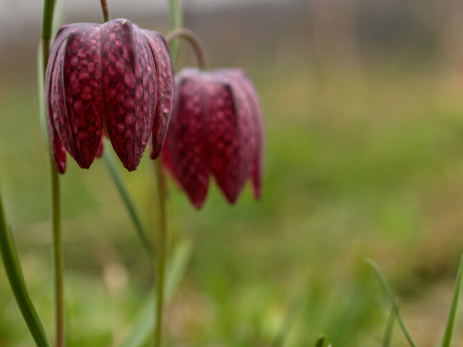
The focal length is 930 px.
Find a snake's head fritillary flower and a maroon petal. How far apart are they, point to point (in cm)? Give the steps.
Snake's head fritillary flower: pixel (107, 91), depth ≈ 23.7 cm
Maroon petal: pixel (128, 89), depth ≈ 23.6 cm
Gap across the image ≈ 0.5 cm
Depth gap = 23.7 - 23.6 = 0.1 cm
Total distance = √(gap across the image² + depth gap²) = √(0.5² + 0.1²) = 0.5 cm
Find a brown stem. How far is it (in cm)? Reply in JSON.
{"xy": [160, 299], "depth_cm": 27.3}
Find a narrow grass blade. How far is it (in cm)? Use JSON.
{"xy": [10, 250], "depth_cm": 22.5}
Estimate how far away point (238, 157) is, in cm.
28.8
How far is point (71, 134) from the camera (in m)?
0.239
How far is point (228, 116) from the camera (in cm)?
28.5
